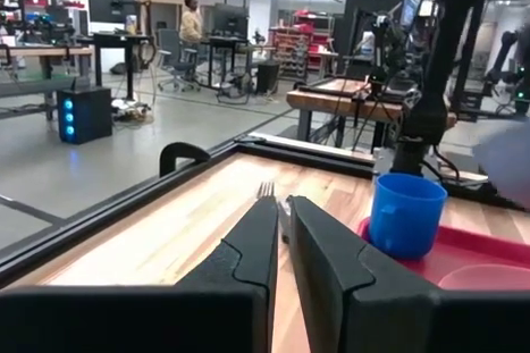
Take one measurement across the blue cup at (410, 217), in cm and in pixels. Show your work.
Physical size ≈ 8.0 cm
Endpoints: (373, 208), (438, 225)
Apparent size = √((438 - 373)² + (225 - 208)²) = 67 px
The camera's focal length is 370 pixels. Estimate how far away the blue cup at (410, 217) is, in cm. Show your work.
Distance = focal length · physical size / apparent size = 370 · 8.0 / 67 = 44.2 cm
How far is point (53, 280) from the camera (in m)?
0.388
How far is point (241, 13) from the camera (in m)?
4.945
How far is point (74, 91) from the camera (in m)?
3.438
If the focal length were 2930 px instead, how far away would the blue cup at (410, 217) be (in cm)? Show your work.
Distance = focal length · physical size / apparent size = 2930 · 8.0 / 67 = 349.9 cm
